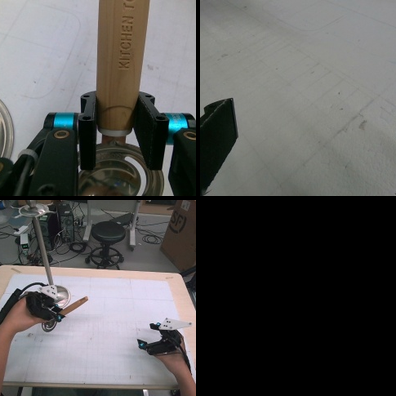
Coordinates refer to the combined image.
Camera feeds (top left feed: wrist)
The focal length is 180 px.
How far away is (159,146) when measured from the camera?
0.08m

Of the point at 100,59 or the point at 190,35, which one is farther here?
the point at 190,35

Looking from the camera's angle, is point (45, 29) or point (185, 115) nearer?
point (185, 115)

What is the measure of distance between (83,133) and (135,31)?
0.169ft

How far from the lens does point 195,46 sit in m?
0.25

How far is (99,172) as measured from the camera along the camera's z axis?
91mm

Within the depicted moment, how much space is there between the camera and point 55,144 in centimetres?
6.4

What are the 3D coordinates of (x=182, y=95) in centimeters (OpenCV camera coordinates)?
(11.0, -0.4, 23.0)

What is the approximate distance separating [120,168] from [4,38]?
0.25m

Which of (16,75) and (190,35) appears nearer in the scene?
(16,75)

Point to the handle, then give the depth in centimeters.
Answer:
(123,52), 8.2 centimeters

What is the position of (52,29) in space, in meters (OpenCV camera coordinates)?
(-0.067, -0.101, 0.262)

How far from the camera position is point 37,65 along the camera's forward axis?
0.24m

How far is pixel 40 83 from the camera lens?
0.23 metres

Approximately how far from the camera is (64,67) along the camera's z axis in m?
0.24

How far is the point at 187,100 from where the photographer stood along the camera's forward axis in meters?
0.23

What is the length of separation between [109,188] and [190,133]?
0.05m

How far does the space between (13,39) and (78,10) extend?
107mm
